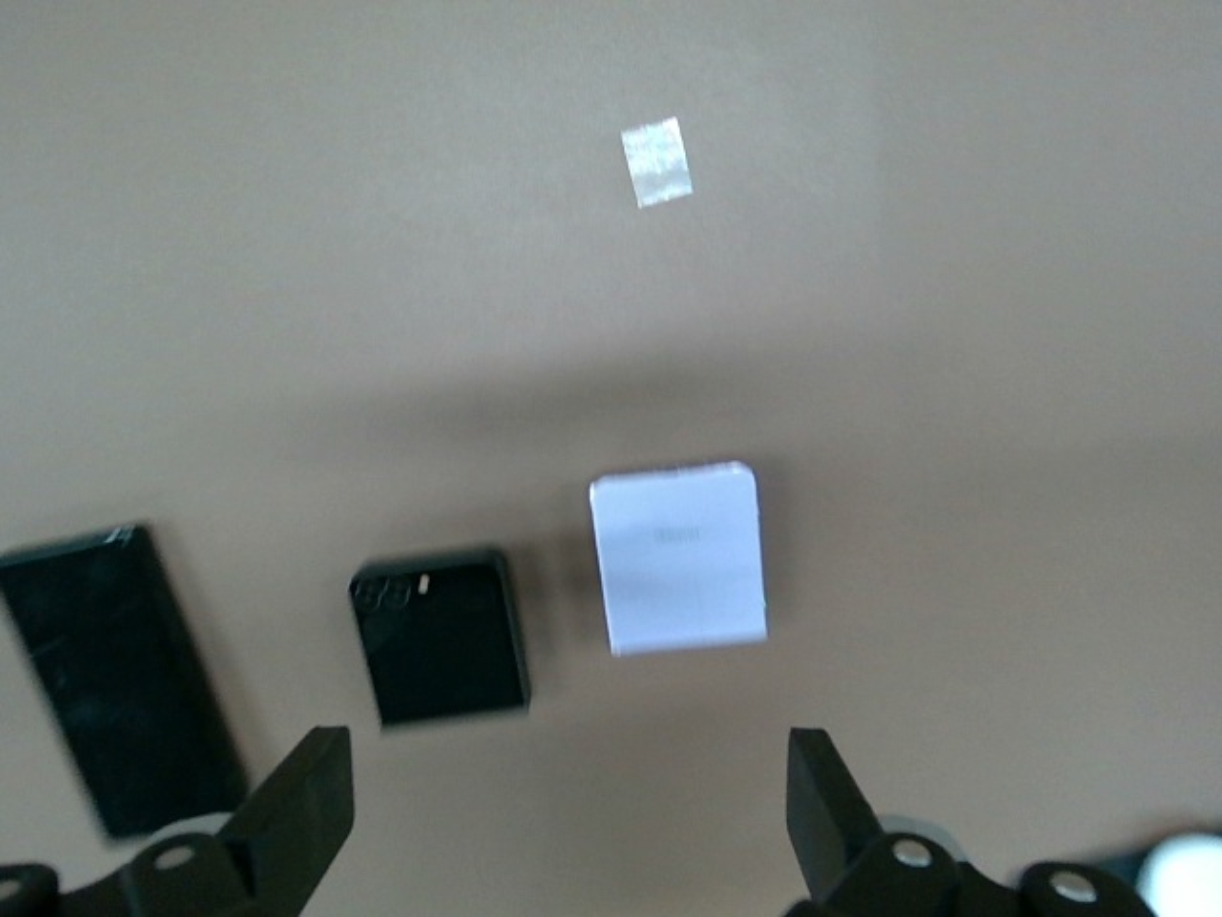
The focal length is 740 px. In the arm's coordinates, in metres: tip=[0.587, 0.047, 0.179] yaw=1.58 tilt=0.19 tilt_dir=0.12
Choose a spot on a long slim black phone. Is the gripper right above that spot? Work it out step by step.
Long slim black phone: at (90, 600)
Going straight down, the gripper lands at: (585, 497)
Gap right in the image ≈ -0.229 m
Gap up in the image ≈ -0.044 m
Image right, in the arm's axes = (cos(yaw), sin(yaw)) = (cos(1.58), sin(1.58)) = (-0.009, 1.000)
Image up, in the arm's axes = (-sin(yaw), cos(yaw)) = (-1.000, -0.009)
Move = gap right × image right + gap up × image up = -0.229 × (-0.009, 1.000) + (-0.044) × (-1.000, -0.009) = (0.046, -0.229) m
New position = tip + move = (0.587, 0.047) + (0.046, -0.229) = (0.633, -0.182) m
Length of the move = √(0.046² + (-0.229)²) = 0.234 m
Lined up (within 0.02 m)? 0.234 ≥ 0.02, so no
